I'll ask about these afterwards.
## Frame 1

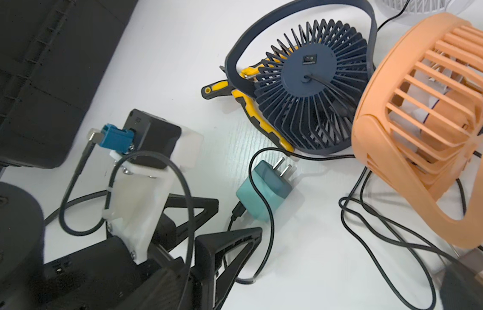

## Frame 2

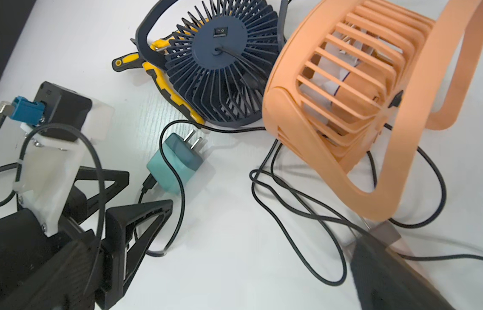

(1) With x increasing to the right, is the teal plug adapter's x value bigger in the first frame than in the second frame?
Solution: Yes.
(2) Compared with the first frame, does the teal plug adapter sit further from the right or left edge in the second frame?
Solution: Right.
